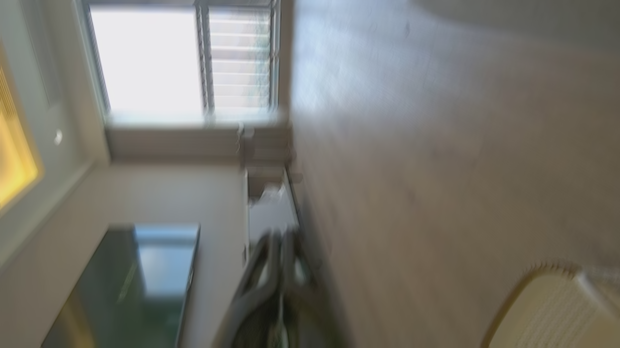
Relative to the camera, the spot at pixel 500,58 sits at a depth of 0.69 meters.
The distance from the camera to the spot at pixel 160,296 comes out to 1.99 meters.
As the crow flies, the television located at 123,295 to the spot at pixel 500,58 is 2.22 meters.
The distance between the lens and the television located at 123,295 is 2.01 meters.
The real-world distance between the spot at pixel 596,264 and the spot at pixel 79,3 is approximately 4.11 meters.
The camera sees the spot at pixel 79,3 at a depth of 3.13 meters.
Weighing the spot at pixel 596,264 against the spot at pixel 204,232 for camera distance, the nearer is the spot at pixel 596,264.
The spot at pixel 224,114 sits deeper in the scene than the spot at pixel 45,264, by 1.33 meters.
